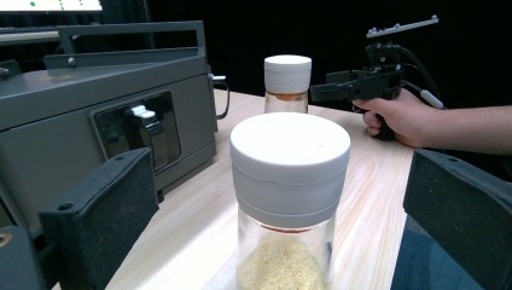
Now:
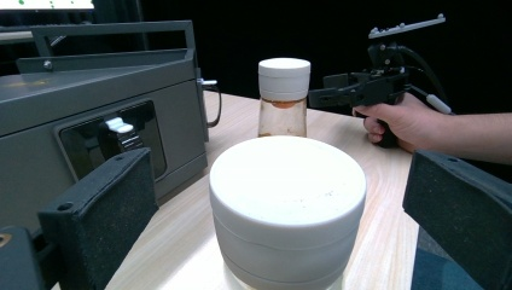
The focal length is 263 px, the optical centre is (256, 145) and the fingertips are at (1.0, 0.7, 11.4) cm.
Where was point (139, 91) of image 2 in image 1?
[158, 82]
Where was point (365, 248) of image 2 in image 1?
[359, 223]
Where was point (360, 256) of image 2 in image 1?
[355, 229]
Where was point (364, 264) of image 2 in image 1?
[357, 236]
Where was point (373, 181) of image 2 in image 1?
[369, 169]
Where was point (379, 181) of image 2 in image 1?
[375, 169]
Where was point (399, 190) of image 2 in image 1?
[392, 177]
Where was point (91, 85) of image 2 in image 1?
[117, 76]
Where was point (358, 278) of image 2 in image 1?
[351, 247]
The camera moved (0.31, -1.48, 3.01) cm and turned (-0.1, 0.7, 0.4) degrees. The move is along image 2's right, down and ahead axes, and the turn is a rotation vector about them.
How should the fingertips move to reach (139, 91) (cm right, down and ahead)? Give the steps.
Match in image 1: (158, 82)
Lens distortion: small
Without the rotation = (158, 82) rotated by (0.1, -0.7, -0.4) degrees = (154, 82)
Parallax in x = 154 − 139 = 15 px
Pixels from centre = 154 − 256 = -102 px
Depth = (focal length × move right − pixels from centre × move ahead) / parallax = (263 × 0.31 − (-102) × 3.01) / 15 = (81.53 − (-307.02)) / 15 = 388.55 / 15 = 25.9 cm
Right of the camera = (x − centre x) × depth / focal length = (139 − 256) × 25.9 / 263 = -11.5 cm
Down from the camera = (y − centre y) × depth / focal length = (91 − 145) × 25.9 / 263 = -5.3 cm
Offset = (right, down, depth) − fingertips = (-11.5, -5.3, 25.9) − (1.0, 0.7, 11.4) = (-12.5, -6.0, 14.5) cm
Between the fingers? no
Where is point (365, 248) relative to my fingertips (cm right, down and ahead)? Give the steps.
Match in image 1: (359, 223)
Lens distortion: small
Without the rotation = (359, 223) rotated by (0.1, -0.7, -0.4) degrees = (356, 221)
Parallax in y = 221 − 248 = -27 px
Pixels from centre = 221 − 145 = 76 px
Depth = (focal length × move down − pixels from centre × move ahead) / parallax = (263 × (-1.48) − 76 × 3.01) / (-27) = (-389.24 − 228.76) / (-27) = -618 / (-27) = 22.9 cm
Right of the camera = (x − centre x) × depth / focal length = (365 − 256) × 22.9 / 263 = 9.5 cm
Down from the camera = (y − centre y) × depth / focal length = (248 − 145) × 22.9 / 263 = 9.0 cm
Offset = (right, down, depth) − fingertips = (9.5, 9.0, 22.9) − (1.0, 0.7, 11.4) = (8.5, 8.3, 11.5) cm
Between the fingers? no
